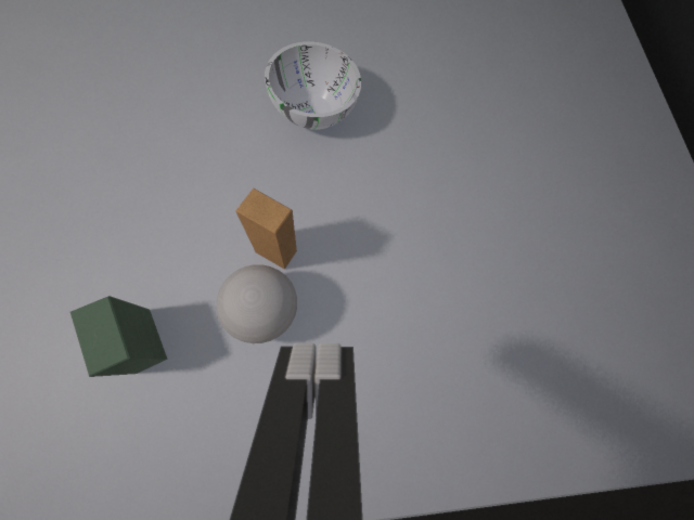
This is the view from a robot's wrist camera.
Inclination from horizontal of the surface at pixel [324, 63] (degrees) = 69
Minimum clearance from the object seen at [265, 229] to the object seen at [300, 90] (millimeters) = 99
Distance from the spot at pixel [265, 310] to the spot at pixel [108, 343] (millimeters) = 93
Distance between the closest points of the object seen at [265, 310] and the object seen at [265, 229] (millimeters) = 9
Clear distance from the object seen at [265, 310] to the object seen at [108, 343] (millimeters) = 50
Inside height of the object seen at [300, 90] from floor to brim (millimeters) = 39
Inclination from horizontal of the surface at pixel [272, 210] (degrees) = 0
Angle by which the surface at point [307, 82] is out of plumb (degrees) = 42
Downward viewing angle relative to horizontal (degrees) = 71
